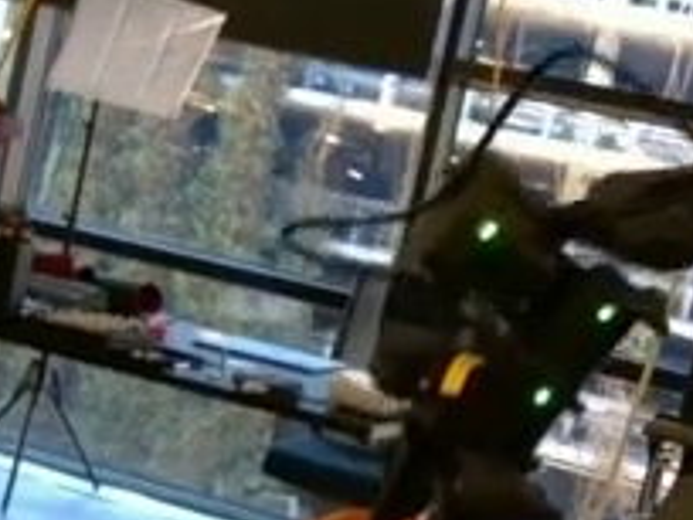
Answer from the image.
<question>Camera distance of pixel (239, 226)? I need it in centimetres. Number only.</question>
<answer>369</answer>
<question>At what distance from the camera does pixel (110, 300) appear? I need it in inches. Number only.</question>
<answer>112</answer>
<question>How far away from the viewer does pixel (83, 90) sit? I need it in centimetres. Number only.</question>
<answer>324</answer>
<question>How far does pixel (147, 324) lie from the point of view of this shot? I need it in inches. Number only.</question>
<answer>107</answer>
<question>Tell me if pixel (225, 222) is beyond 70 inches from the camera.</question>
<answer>yes</answer>
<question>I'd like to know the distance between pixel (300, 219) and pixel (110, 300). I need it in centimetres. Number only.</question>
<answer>90</answer>
